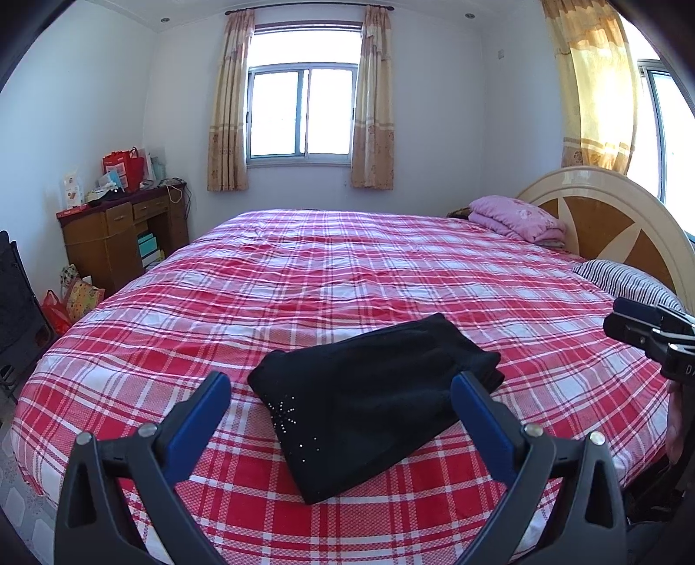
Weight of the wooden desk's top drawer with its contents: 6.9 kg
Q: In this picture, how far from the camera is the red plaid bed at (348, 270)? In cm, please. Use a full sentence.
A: Measured from the camera, the red plaid bed at (348, 270) is 62.3 cm away.
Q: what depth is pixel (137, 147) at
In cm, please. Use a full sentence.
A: From the viewpoint of this photo, pixel (137, 147) is 168.4 cm away.
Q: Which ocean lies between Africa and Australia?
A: The Indian Ocean
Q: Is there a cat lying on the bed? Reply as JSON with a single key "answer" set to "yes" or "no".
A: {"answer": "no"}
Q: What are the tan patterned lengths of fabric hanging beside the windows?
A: Curtains
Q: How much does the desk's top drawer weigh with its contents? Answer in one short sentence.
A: The top drawer weighs 6.9 kg with its contents.
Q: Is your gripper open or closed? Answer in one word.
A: Open
